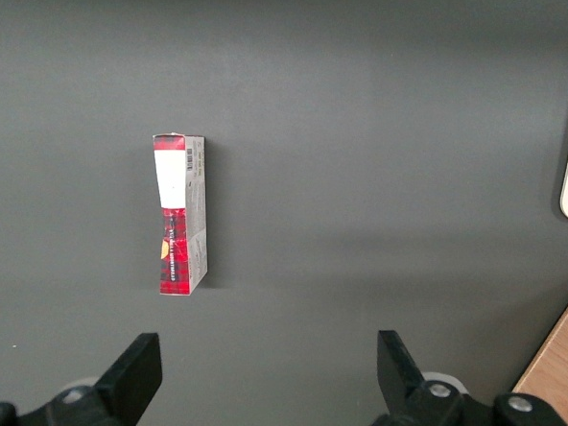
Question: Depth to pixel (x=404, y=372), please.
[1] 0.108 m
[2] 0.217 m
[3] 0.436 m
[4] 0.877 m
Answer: 1

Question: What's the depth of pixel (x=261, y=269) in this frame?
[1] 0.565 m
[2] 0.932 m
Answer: 1

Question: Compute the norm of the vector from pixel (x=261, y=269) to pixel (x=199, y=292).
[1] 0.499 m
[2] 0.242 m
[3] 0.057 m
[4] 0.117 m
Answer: 4

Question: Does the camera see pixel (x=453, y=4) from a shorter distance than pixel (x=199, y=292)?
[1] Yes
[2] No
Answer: 1

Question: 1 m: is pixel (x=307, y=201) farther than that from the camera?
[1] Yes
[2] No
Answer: 2

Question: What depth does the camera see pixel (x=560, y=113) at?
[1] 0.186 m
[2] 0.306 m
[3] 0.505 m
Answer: 3

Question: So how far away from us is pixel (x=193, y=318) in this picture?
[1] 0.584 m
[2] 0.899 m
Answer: 1

